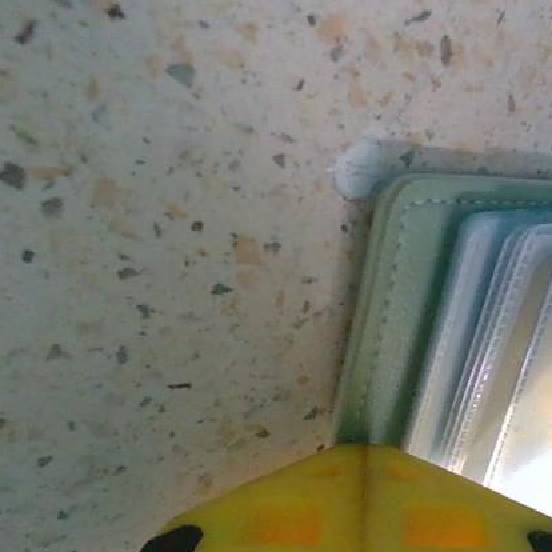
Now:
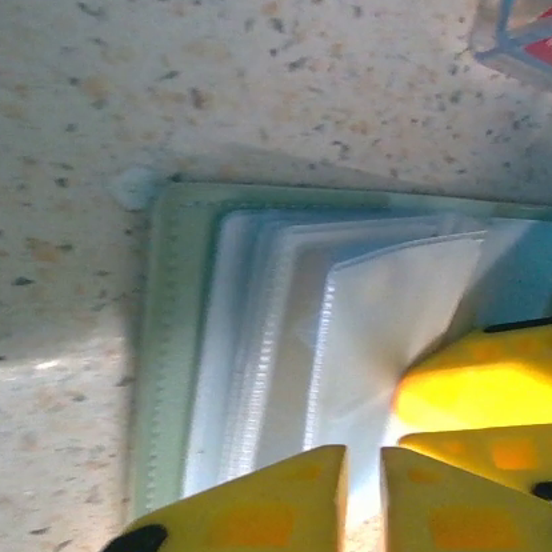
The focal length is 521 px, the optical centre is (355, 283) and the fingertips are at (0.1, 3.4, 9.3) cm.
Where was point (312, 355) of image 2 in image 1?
[518, 376]
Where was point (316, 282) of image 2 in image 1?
[541, 295]
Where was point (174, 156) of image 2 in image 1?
[409, 128]
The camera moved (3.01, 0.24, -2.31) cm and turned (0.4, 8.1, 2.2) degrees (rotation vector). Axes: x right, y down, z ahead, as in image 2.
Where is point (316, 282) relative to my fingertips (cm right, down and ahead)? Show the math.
In image 1: (541, 295)
Lens distortion: small
Without the rotation = (541, 295) rotated by (-0.4, -8.1, -2.2) degrees = (462, 293)
Shift in x = 462 - 316 = 146 px
Pixels from centre = 462 - 355 = 107 px
Depth = (focal length × move right - pixels from centre × move ahead) / shift = (521 × 3.01 - 107 × (-2.31)) / 146 = (1568.21 - (-247.17)) / 146 = 1815.38 / 146 = 12.4 cm
Right of the camera = (x - centre x) × depth / focal length = (316 - 355) × 12.4 / 521 = -0.9 cm
Down from the camera = (y - centre y) × depth / focal length = (282 - 283) × 12.4 / 521 = 0.0 cm
Offset = (right, down, depth) - fingertips = (-0.9, 0.0, 12.4) - (0.1, 3.4, 9.3) = (-1.0, -3.4, 3.1) cm
Between the fingers? no
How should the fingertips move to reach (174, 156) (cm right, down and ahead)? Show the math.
In image 1: (409, 128)
Lens distortion: small
Without the rotation = (409, 128) rotated by (-0.4, -8.1, -2.2) degrees = (329, 132)
Shift in x = 329 - 174 = 155 px
Pixels from centre = 329 - 355 = -26 px
Depth = (focal length × move right - pixels from centre × move ahead) / shift = (521 × 3.01 - (-26) × (-2.31)) / 155 = (1568.21 - 60.06) / 155 = 1508.15 / 155 = 9.7 cm
Right of the camera = (x - centre x) × depth / focal length = (174 - 355) × 9.7 / 521 = -3.4 cm
Down from the camera = (y - centre y) × depth / focal length = (156 - 283) × 9.7 / 521 = -2.4 cm
Offset = (right, down, depth) - fingertips = (-3.4, -2.4, 9.7) - (0.1, 3.4, 9.3) = (-3.5, -5.8, 0.4) cm
Between the fingers? no
